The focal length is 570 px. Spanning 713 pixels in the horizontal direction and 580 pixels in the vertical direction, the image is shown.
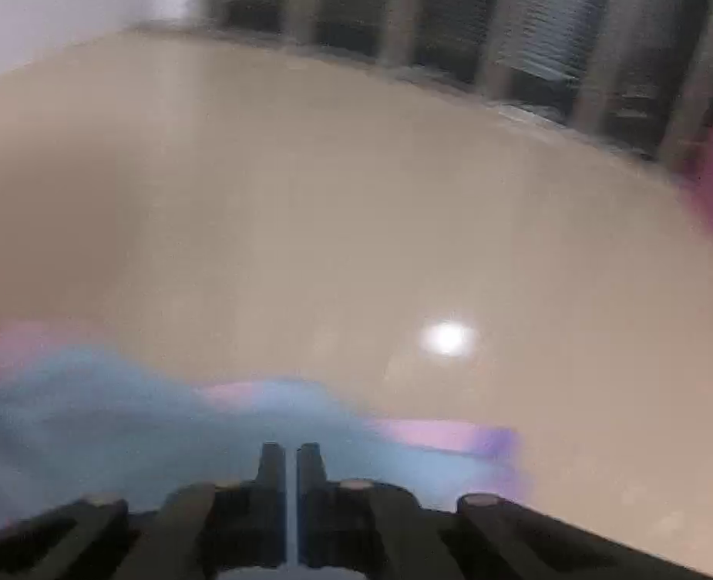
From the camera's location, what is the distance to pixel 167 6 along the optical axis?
2.692 ft

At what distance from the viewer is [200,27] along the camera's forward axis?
0.78m

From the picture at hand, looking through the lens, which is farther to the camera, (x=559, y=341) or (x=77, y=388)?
(x=559, y=341)

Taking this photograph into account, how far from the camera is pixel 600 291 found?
0.41 metres

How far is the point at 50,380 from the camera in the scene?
200 mm

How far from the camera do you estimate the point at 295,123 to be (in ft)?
1.78

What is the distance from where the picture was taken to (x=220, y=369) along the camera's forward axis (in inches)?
10.35

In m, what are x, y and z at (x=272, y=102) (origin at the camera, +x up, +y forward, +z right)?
(0.197, 0.582, -0.084)

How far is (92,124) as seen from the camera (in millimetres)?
462

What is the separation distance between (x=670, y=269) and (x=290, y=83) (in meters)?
0.46

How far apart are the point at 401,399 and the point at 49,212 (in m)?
0.25

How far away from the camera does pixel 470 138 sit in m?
0.62

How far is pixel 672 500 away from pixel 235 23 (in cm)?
80.9

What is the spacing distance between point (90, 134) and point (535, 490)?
1.416ft

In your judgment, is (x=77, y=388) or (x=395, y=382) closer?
(x=77, y=388)

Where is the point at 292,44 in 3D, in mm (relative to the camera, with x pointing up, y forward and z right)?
(344, 756, -82)

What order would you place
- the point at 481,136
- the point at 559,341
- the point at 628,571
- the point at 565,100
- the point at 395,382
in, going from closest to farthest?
the point at 628,571, the point at 395,382, the point at 559,341, the point at 481,136, the point at 565,100

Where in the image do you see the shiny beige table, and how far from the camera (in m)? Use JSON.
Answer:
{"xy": [328, 226], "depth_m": 0.390}
